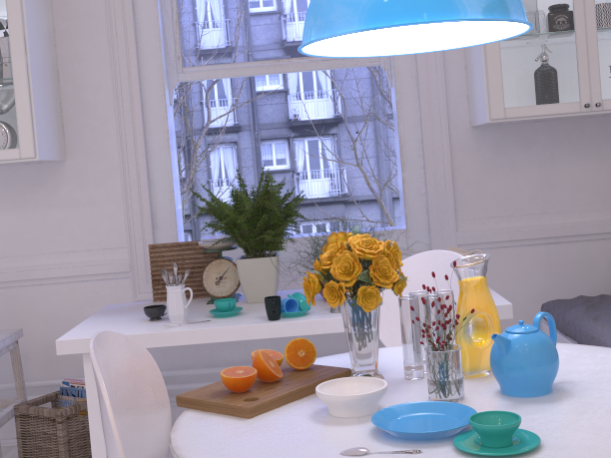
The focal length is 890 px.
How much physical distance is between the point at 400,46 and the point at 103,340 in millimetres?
1178

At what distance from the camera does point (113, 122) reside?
12.8 ft

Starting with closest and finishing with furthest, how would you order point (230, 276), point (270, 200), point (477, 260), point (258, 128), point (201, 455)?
1. point (201, 455)
2. point (477, 260)
3. point (270, 200)
4. point (230, 276)
5. point (258, 128)

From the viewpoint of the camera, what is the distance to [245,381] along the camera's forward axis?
6.25 feet

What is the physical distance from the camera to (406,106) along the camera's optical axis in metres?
3.92

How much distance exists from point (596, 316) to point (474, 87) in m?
1.08

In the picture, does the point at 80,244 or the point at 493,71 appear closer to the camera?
the point at 493,71

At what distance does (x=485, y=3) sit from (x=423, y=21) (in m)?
0.16

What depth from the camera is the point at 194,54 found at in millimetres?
4023

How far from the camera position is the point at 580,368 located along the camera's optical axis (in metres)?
1.99

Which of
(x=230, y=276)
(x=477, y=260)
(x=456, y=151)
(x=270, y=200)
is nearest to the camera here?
(x=477, y=260)

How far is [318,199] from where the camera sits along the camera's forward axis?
726 cm

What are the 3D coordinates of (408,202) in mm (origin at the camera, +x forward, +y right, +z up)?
(3951, 461, 121)

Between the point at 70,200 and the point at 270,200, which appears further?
the point at 70,200

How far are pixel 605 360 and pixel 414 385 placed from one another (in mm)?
456

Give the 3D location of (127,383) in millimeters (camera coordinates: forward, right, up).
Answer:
(1823, -364, -315)

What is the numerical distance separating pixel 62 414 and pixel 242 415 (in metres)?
1.82

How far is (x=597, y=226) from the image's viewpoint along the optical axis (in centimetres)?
389

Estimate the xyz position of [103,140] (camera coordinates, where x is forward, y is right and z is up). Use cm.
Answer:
(391, -90, 39)

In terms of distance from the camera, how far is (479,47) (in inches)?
139

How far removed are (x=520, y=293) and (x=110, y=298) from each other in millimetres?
1824

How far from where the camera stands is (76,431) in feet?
11.4
